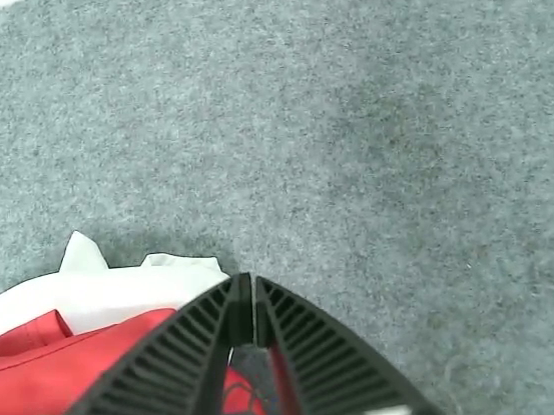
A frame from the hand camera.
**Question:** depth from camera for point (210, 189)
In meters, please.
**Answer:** 0.316 m

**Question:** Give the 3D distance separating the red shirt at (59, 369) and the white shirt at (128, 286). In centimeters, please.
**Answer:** 5.6 cm

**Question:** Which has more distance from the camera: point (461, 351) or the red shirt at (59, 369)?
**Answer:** point (461, 351)

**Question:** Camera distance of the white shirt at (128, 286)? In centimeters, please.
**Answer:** 25.6 cm

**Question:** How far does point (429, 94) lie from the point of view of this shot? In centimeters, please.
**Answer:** 30.8 cm

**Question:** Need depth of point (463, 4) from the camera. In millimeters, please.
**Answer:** 315 mm

